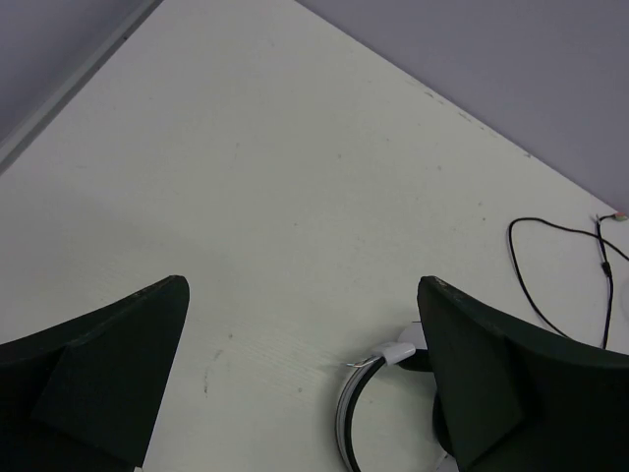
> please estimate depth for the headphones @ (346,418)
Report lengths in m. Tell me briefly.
Along the camera's viewing axis, the headphones @ (346,418) is 0.39 metres out.
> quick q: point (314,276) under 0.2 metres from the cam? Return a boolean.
false
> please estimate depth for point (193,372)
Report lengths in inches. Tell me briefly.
The range from the camera to point (193,372) is 15 inches.
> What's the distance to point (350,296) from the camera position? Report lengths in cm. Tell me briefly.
Measured from the camera, point (350,296) is 47 centimetres away.
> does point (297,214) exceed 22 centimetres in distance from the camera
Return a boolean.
true
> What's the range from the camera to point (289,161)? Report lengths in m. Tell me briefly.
Measured from the camera, point (289,161) is 0.50 metres away.
